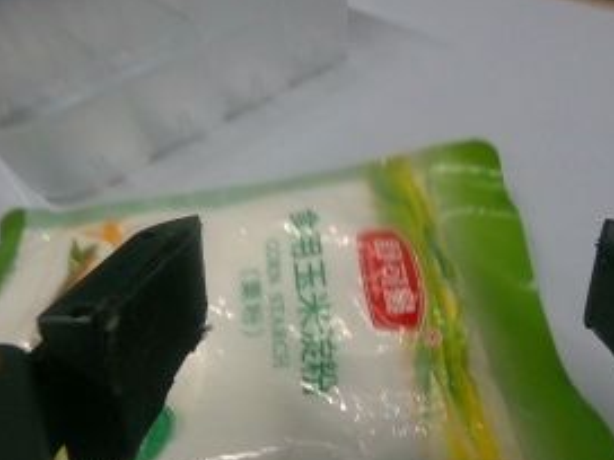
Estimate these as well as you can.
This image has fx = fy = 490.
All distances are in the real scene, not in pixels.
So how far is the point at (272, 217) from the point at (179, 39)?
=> 13.6 centimeters
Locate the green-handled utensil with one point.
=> Not in the image
